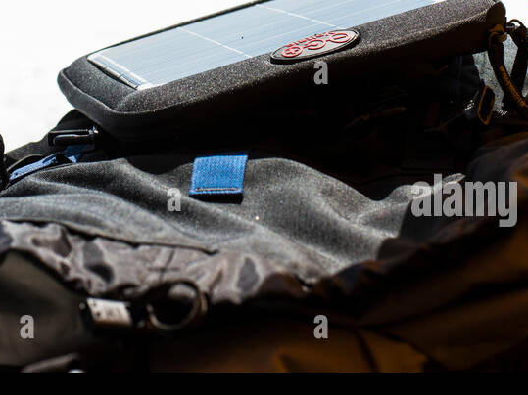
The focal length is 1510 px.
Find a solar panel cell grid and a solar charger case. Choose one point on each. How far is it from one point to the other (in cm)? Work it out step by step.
Solar panel cell grid: at (251, 30), depth ≈ 79.7 cm
Solar charger case: at (275, 53), depth ≈ 72.7 cm
Gap across the image ≈ 1.2 cm
Depth gap = 79.7 − 72.7 = 7.0 cm
Straight-line distance = √(gap across the image² + depth gap²) = √(1.2² + 7.0²) = 7.1 cm
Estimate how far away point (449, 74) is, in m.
0.730
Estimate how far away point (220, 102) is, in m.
0.704
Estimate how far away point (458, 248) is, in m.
0.610
